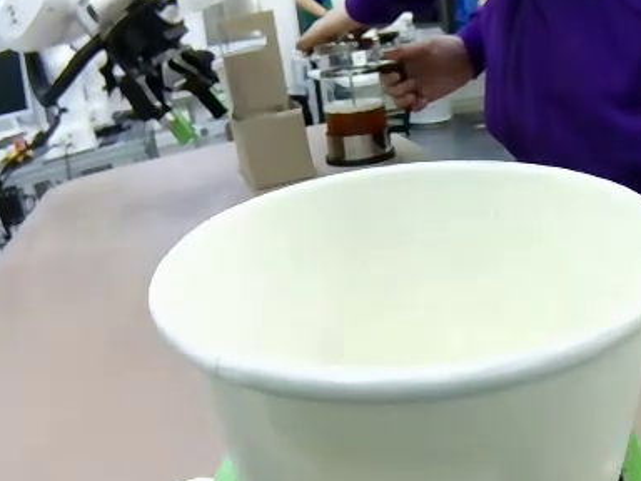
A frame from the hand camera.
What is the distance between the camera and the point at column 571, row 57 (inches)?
~19.7 in
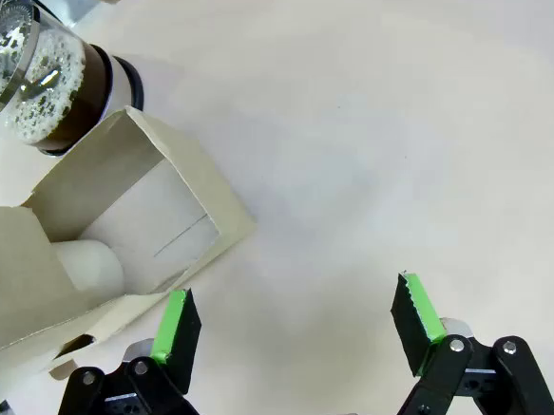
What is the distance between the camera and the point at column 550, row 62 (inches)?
~8.3 in
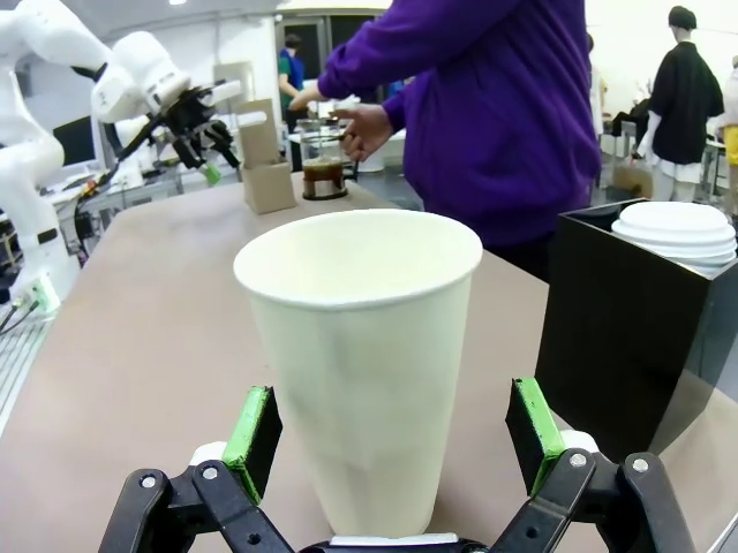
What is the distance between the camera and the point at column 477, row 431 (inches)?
~10.7 in
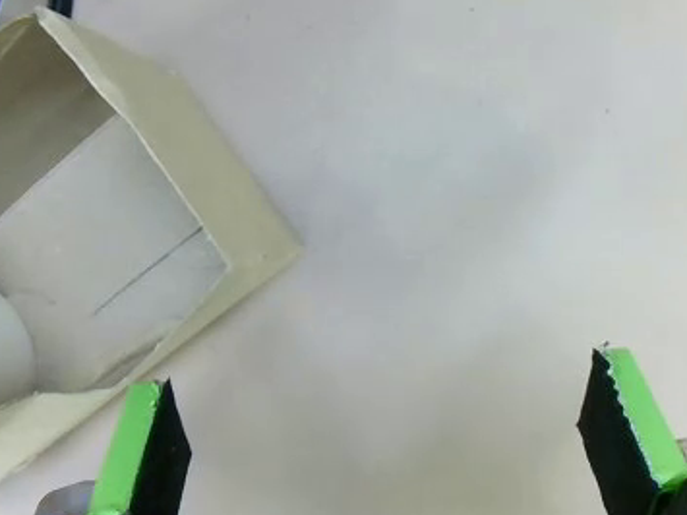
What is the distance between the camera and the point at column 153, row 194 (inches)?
~10.1 in
